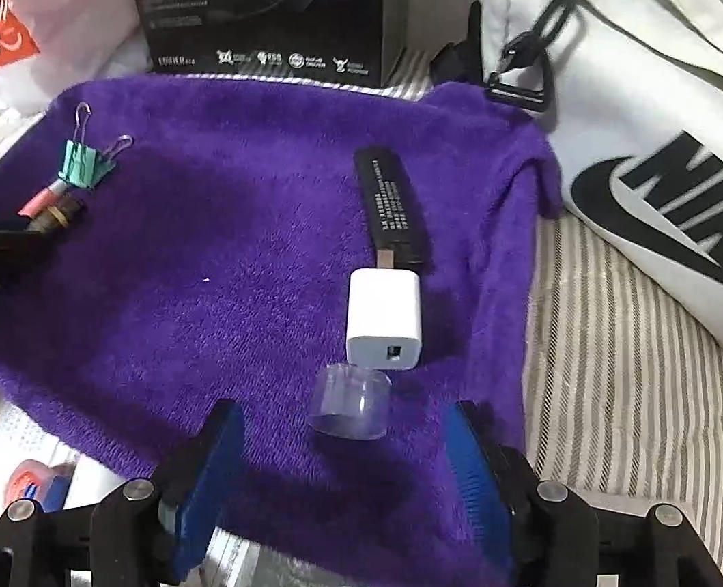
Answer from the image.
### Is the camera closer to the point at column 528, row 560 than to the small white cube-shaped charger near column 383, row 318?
Yes.

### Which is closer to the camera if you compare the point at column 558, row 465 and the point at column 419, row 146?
The point at column 558, row 465.

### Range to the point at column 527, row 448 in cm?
14.6 cm.

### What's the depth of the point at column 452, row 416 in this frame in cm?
11.2 cm.

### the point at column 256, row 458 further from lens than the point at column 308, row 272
No.

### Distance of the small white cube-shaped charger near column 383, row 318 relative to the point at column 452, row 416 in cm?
4.4 cm.

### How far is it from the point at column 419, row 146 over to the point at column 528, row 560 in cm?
19.8 cm.

